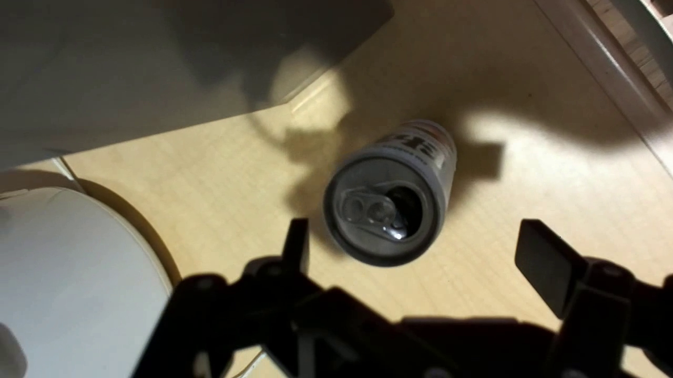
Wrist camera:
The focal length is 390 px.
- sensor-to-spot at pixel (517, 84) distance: 27.1 cm.
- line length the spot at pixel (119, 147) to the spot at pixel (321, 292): 38.2 cm.
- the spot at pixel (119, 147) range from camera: 40.0 cm.
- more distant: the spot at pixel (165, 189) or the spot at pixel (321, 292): The spot at pixel (165, 189).
